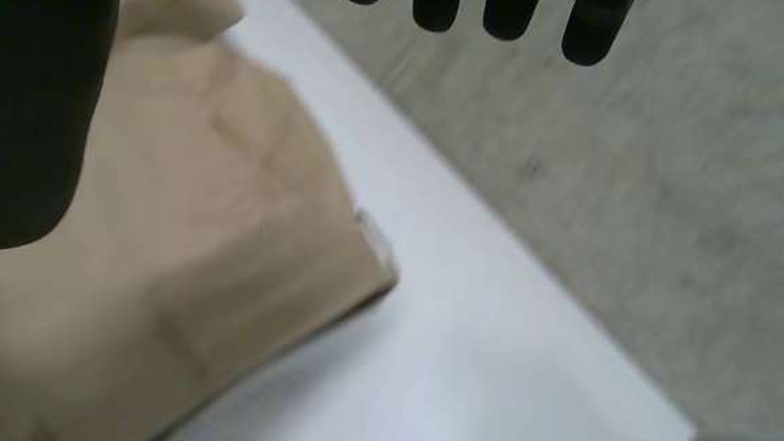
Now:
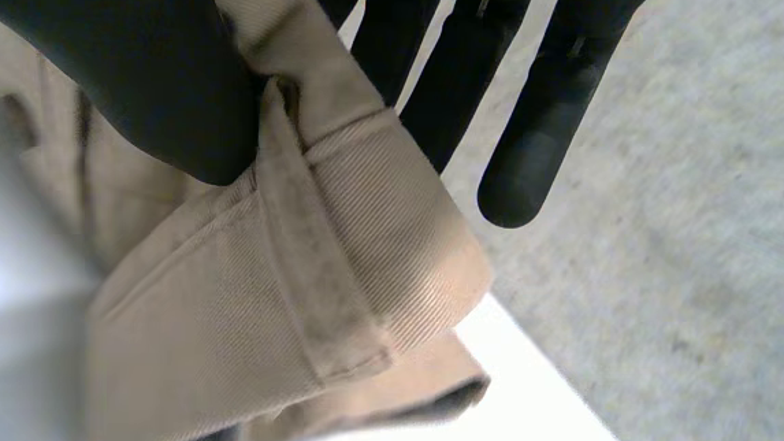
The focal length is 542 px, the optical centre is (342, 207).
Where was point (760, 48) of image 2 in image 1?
[764, 12]
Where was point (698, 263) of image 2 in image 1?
[703, 210]
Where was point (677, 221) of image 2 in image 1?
[685, 173]
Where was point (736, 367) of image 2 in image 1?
[736, 298]
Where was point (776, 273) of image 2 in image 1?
[773, 216]
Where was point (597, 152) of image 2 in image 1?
[612, 114]
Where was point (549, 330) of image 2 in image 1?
[572, 270]
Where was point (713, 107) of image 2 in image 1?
[719, 69]
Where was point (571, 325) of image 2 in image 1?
[591, 265]
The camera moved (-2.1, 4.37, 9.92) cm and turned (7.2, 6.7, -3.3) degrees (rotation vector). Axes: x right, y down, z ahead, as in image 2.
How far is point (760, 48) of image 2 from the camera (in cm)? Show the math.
Same point in image 1: (764, 12)
Lens distortion: small
With the camera's turn undone = (764, 12) rotated by (-7.2, -6.7, 3.3) degrees = (666, 118)
Disparity in x = 666 − 760 = -94 px
Pixels from centre = 666 − 342 = 324 px
Depth = (focal length × move right − pixels from centre × move ahead) / disparity = (542 × (-2.1) − 324 × 9.92) / (-94) = (-1138.2 − 3214.08) / (-94) = -4352.28 / (-94) = 46.3 cm
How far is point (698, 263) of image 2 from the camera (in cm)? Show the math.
Same point in image 1: (703, 210)
Lens distortion: small
With the camera's turn undone = (703, 210) rotated by (-7.2, -6.7, 3.3) degrees = (618, 294)
Disparity in x = 618 − 698 = -80 px
Pixels from centre = 618 − 342 = 276 px
Depth = (focal length × move right − pixels from centre × move ahead) / disparity = (542 × (-2.1) − 276 × 9.92) / (-80) = (-1138.2 − 2737.92) / (-80) = -3876.12 / (-80) = 48.5 cm
